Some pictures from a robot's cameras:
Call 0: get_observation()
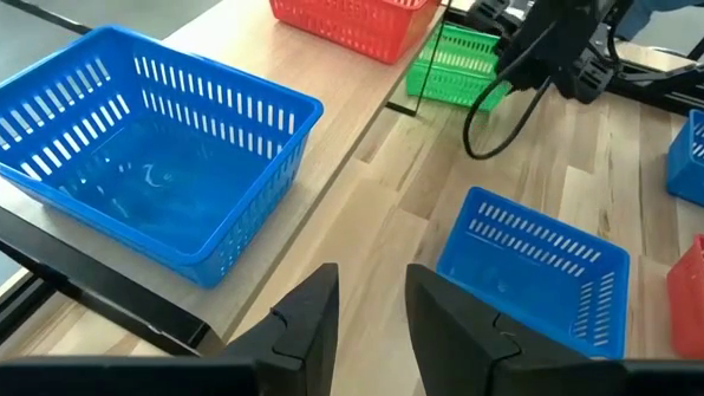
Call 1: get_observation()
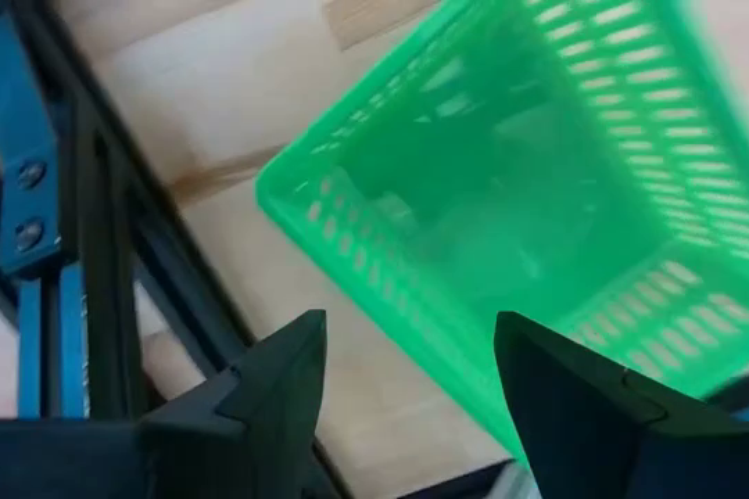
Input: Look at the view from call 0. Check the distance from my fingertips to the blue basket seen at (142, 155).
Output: About 20.9 centimetres from the blue basket seen at (142, 155).
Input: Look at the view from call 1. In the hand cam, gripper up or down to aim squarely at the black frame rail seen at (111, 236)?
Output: Go up to aim at the black frame rail seen at (111, 236).
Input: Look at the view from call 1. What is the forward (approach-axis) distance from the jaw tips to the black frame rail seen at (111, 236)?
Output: 3.0 centimetres along the approach axis.
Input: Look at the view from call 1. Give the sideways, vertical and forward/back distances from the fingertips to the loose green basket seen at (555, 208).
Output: It needs 6.3 centimetres to the right, 1.0 centimetres up and 8.3 centimetres forward.
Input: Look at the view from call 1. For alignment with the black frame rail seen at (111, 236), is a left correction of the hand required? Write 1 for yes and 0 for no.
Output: 1
